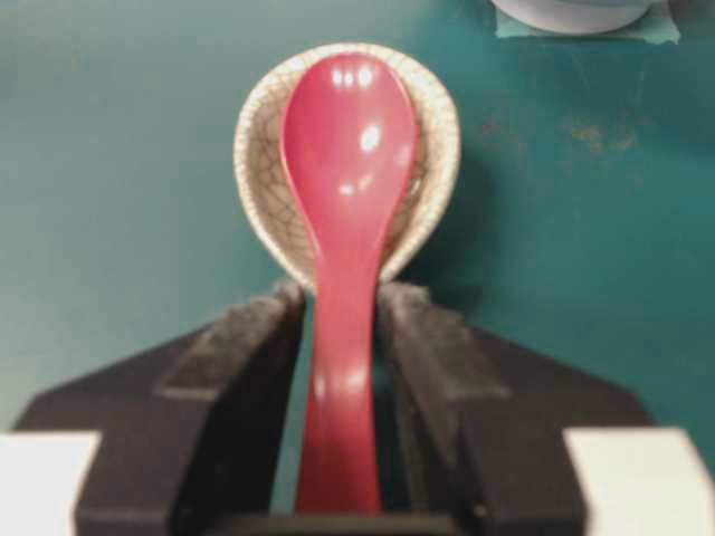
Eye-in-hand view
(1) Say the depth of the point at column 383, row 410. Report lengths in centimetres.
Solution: Looks like 18.7 cm.
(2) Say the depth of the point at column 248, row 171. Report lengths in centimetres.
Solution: Looks like 20.6 cm.
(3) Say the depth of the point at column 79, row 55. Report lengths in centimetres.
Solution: Looks like 26.9 cm.
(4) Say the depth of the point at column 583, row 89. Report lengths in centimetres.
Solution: Looks like 25.1 cm.
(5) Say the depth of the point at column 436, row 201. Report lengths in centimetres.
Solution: Looks like 19.1 cm.
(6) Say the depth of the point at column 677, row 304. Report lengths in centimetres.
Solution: Looks like 20.1 cm.
